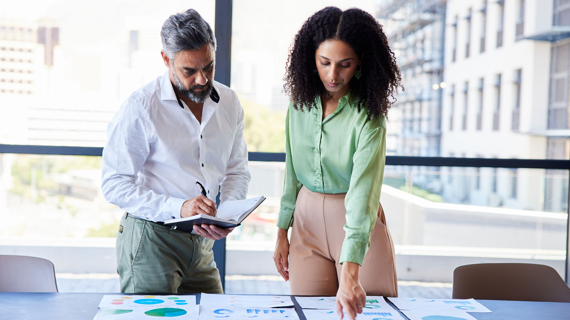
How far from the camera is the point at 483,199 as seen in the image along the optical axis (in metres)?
3.15

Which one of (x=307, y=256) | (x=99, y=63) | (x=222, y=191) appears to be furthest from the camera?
(x=99, y=63)

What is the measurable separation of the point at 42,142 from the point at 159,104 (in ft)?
5.20

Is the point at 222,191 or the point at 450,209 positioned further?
the point at 450,209

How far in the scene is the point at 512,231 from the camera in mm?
3170

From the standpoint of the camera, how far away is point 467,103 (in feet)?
10.3

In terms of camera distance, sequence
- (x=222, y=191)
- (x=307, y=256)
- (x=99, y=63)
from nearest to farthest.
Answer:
(x=307, y=256)
(x=222, y=191)
(x=99, y=63)

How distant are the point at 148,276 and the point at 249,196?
143cm

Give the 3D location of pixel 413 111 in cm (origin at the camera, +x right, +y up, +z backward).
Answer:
(91, 34, -312)

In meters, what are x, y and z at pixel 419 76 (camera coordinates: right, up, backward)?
(0.94, 0.59, -3.09)

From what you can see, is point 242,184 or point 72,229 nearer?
point 242,184

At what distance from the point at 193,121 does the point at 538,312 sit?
4.70ft

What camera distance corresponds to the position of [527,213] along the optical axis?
3186 millimetres

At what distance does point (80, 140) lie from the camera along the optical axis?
2857 millimetres

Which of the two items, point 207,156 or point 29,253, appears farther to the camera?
point 29,253

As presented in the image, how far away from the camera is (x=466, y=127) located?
10.3ft

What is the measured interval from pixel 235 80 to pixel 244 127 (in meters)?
0.32

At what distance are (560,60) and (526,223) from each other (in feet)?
3.86

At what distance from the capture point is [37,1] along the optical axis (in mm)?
2861

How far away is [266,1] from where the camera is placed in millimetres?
2941

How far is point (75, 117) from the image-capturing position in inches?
114

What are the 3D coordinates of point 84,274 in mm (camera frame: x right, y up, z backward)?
(-1391, -793, -3045)

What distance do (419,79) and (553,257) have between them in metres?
1.62
